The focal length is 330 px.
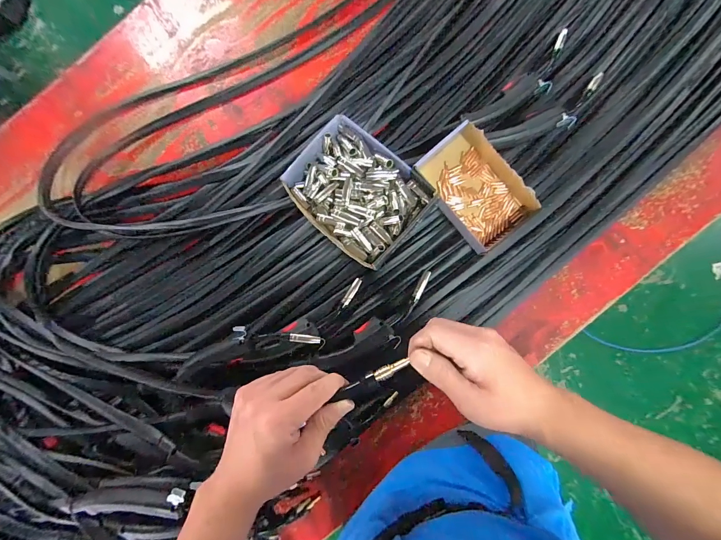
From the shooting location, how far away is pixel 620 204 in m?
0.63

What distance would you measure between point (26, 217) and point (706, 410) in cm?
214.7

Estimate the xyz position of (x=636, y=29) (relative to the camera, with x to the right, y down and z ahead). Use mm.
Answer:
(534, -467, 632)

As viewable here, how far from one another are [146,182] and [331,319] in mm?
514

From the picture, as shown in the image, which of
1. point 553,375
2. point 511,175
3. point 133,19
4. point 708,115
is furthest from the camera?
point 553,375

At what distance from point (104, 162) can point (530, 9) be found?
96.6 cm

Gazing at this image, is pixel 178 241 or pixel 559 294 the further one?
pixel 178 241

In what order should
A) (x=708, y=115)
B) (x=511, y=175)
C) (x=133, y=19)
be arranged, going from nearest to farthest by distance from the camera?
(x=511, y=175), (x=708, y=115), (x=133, y=19)

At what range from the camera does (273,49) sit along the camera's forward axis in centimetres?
76.5

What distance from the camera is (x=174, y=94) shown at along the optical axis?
772 mm

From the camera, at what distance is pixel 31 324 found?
0.69m

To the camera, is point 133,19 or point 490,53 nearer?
point 490,53

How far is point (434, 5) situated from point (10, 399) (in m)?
1.18

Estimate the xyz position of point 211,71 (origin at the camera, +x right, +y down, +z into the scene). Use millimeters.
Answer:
(-353, -470, 772)

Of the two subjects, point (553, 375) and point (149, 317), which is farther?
point (553, 375)

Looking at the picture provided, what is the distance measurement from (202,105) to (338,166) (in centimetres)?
40.5

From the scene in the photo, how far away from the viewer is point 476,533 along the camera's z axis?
1.063 ft

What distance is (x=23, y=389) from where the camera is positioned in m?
0.66

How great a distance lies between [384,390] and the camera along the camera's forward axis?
60.9 cm

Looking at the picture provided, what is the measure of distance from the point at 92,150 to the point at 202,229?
0.36 m

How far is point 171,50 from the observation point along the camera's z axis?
79.1 cm

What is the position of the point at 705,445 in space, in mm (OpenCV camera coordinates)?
(1201, 613, 1135)

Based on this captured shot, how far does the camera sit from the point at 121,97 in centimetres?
77.1
